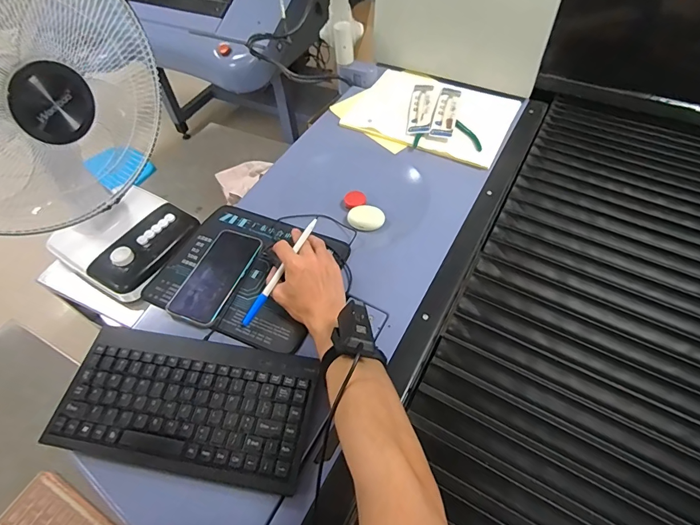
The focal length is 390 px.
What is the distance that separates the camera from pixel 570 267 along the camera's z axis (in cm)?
60.0

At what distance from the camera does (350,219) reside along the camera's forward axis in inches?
26.23

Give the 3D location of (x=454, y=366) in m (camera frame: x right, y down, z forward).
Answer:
(0.137, 0.136, 0.507)

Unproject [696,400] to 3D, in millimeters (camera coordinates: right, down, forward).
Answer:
(427, 170, 480)

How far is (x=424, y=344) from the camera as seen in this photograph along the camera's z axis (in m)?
0.516

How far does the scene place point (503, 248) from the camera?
2.009 ft

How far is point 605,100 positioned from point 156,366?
36.21 inches

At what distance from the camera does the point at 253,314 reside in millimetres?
528

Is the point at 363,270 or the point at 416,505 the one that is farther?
the point at 363,270

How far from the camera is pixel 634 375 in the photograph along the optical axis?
0.501 meters

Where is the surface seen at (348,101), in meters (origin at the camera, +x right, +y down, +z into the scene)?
(-0.004, -0.347, 0.844)

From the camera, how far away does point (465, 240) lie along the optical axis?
24.27 inches

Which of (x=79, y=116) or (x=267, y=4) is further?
(x=267, y=4)

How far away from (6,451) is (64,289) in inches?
14.58

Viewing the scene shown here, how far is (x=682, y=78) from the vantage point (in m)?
1.494

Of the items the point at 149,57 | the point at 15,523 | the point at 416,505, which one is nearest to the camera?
the point at 416,505

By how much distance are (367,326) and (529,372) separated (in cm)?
24.9

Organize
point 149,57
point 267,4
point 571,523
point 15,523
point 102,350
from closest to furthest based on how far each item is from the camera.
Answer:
point 571,523 → point 102,350 → point 15,523 → point 149,57 → point 267,4

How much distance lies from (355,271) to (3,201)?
0.643 metres

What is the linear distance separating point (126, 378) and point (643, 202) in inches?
32.75

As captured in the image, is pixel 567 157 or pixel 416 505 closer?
pixel 416 505

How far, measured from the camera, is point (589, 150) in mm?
738

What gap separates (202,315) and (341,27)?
0.671 meters
